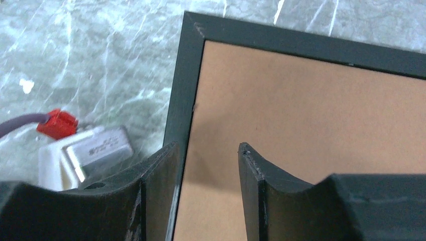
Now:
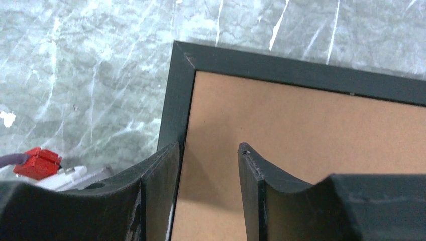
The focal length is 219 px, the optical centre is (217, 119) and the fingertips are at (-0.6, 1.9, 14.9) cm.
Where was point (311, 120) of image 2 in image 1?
[312, 89]
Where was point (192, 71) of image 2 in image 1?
[201, 40]
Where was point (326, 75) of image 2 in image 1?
[327, 46]
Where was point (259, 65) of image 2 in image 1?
[264, 36]
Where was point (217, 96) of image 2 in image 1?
[224, 64]
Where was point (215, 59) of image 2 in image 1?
[223, 29]
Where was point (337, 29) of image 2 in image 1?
[340, 4]
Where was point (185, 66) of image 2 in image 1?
[194, 35]
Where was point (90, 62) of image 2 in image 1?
[104, 32]
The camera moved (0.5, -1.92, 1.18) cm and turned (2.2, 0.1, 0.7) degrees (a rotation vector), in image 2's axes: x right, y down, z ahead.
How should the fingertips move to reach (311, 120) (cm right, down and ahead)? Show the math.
In image 1: (312, 89)
Lens distortion: small
Without the rotation = (312, 89) rotated by (-2.2, -0.1, -0.7) degrees = (311, 96)
Shift in y = 96 − 120 = -24 px
Pixels from centre = 96 − 119 = -23 px
Depth = (focal length × move down − pixels from centre × move ahead) / shift = (219 × (-1.92) − (-23) × 1.18) / (-24) = (-420.48 − (-27.14)) / (-24) = -393.34 / (-24) = 16.4 cm
Right of the camera = (x − centre x) × depth / focal length = (311 − 217) × 16.4 / 219 = 7.0 cm
Down from the camera = (y − centre y) × depth / focal length = (120 − 119) × 16.4 / 219 = 0.1 cm
Offset = (right, down, depth) − fingertips = (7.0, 0.1, 16.4) − (-0.6, 1.9, 14.9) = (7.6, -1.8, 1.5) cm
Is that point where the fingertips would close? no
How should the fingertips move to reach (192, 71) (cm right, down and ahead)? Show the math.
In image 1: (201, 40)
Lens distortion: small
Without the rotation = (201, 40) rotated by (-2.2, -0.1, -0.7) degrees = (200, 50)
Shift in y = 50 − 71 = -21 px
Pixels from centre = 50 − 119 = -69 px
Depth = (focal length × move down − pixels from centre × move ahead) / shift = (219 × (-1.92) − (-69) × 1.18) / (-21) = (-420.48 − (-81.42)) / (-21) = -339.06 / (-21) = 16.1 cm
Right of the camera = (x − centre x) × depth / focal length = (192 − 217) × 16.1 / 219 = -1.8 cm
Down from the camera = (y − centre y) × depth / focal length = (71 − 119) × 16.1 / 219 = -3.5 cm
Offset = (right, down, depth) − fingertips = (-1.8, -3.5, 16.1) − (-0.6, 1.9, 14.9) = (-1.2, -5.4, 1.2) cm
Is that point where the fingertips would close? no
